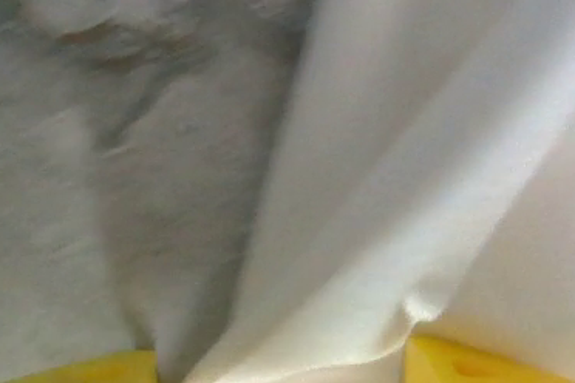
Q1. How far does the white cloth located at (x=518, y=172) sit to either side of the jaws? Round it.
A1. 1 inch to the right

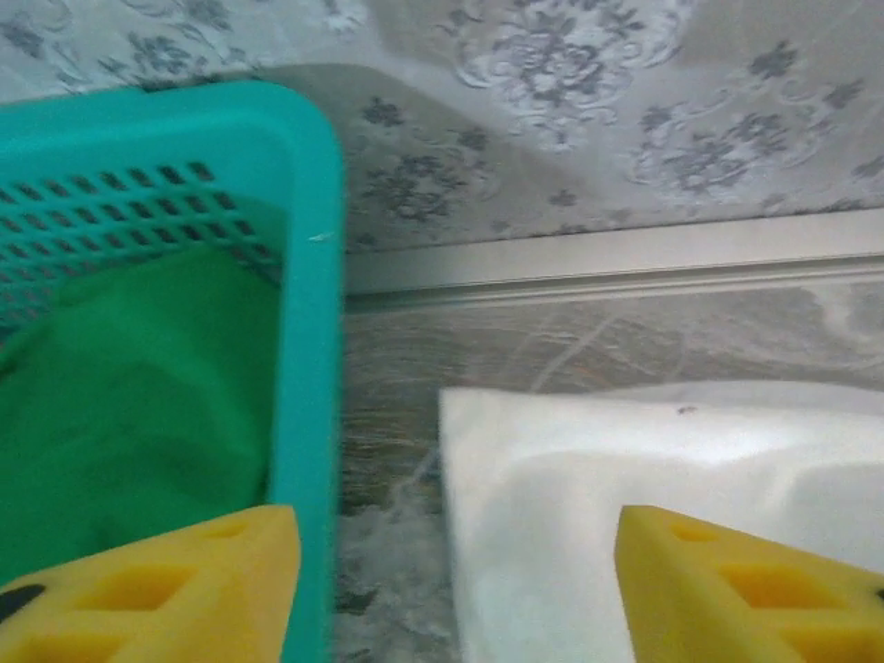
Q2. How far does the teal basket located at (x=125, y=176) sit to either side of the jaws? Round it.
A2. 4 inches to the left

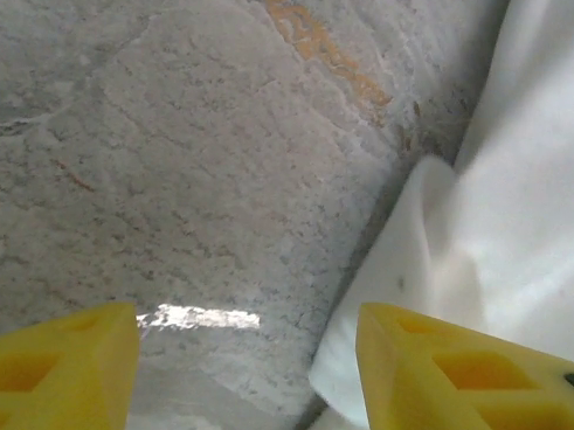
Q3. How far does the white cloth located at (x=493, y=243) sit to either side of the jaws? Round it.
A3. 3 inches to the right

